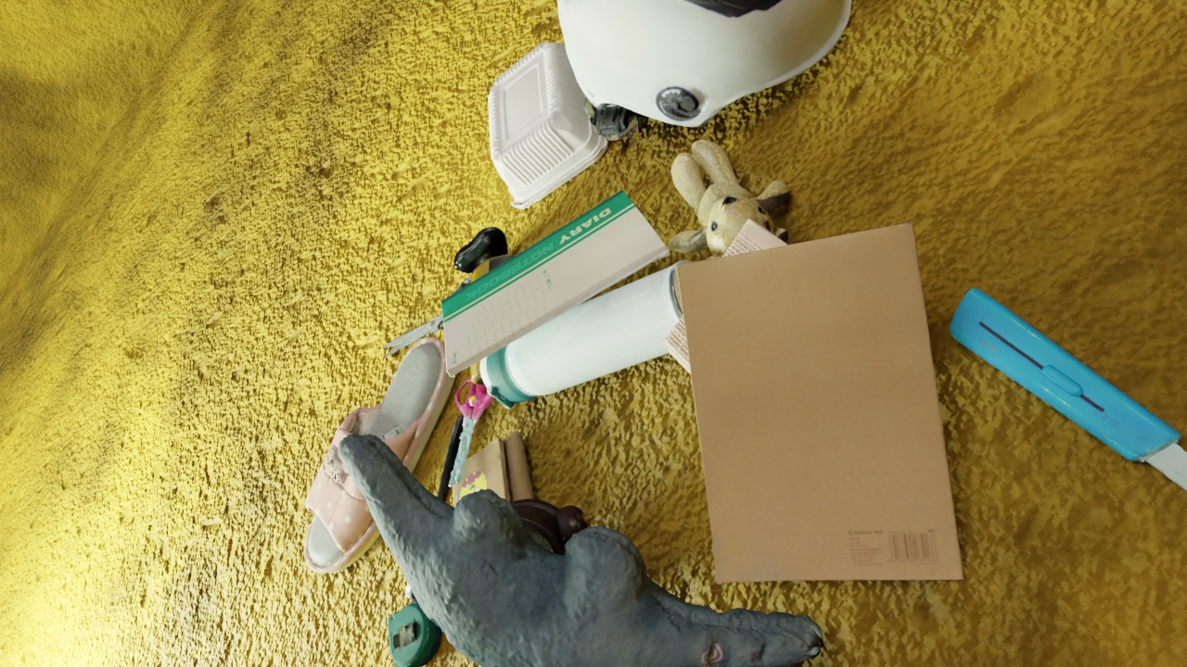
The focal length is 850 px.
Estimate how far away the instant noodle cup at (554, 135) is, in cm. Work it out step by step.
Edges: (510, 66), (564, 184)
Actual size across the line of sight ≈ 14.0 cm
Size in the image = √((564 - 510)² + (184 - 66)²) = 130 px
Distance = focal length × actual size / size in the image = 850 × 14.0 / 130 = 91.5 cm
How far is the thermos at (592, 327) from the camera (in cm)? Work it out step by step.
Edges: (484, 384), (679, 304)
Actual size across the line of sight ≈ 18.1 cm
Size in the image = √((679 - 484)² + (384 - 304)²) = 211 px
Distance = focal length × actual size / size in the image = 850 × 18.1 / 211 = 72.9 cm
